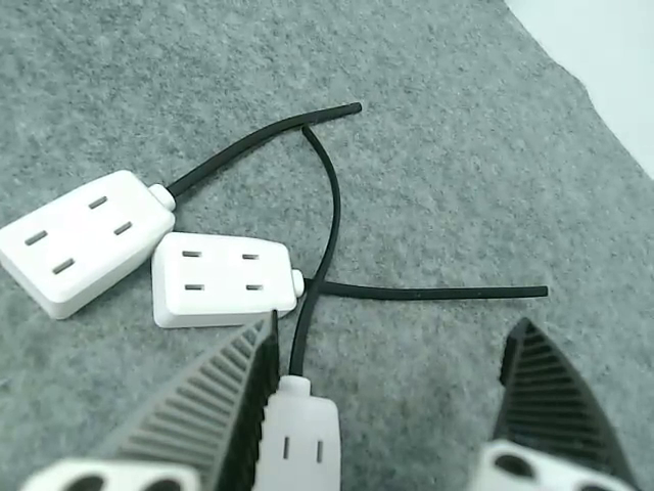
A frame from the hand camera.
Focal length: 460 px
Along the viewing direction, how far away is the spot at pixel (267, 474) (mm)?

142 millimetres

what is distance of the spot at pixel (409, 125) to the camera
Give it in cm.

27.4 centimetres

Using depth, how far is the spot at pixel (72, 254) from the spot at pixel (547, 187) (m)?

0.286 metres

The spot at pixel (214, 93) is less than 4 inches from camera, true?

no

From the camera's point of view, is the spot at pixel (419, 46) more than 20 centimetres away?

yes

